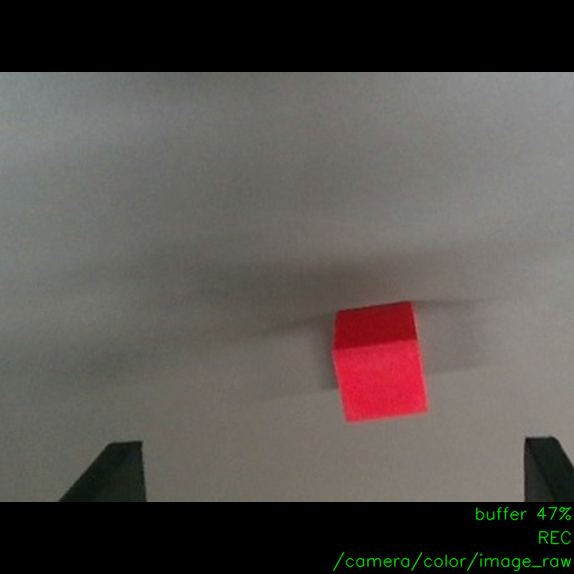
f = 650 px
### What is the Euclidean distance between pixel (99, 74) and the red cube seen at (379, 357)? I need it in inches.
roughly 6.3 in

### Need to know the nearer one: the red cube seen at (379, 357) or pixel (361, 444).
the red cube seen at (379, 357)

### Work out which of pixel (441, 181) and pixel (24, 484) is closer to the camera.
pixel (441, 181)

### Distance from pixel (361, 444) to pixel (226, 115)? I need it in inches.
roughly 6.7 in

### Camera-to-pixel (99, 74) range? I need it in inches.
roughly 10.3 in

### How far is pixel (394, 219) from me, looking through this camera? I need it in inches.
roughly 10.7 in

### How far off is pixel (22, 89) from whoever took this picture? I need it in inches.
roughly 10.5 in

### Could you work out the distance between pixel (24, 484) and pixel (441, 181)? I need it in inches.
roughly 10.1 in

